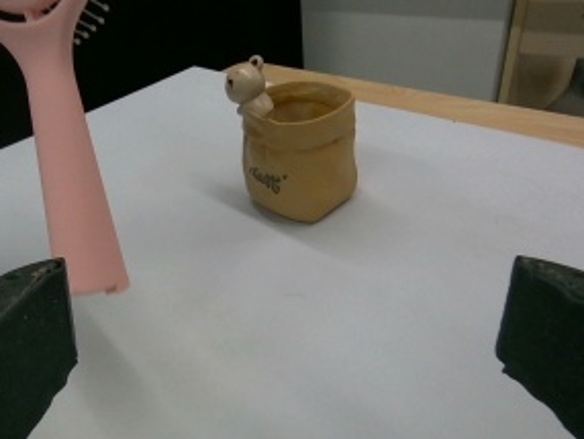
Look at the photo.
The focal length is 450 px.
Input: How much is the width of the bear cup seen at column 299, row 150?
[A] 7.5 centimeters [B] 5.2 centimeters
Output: [A]
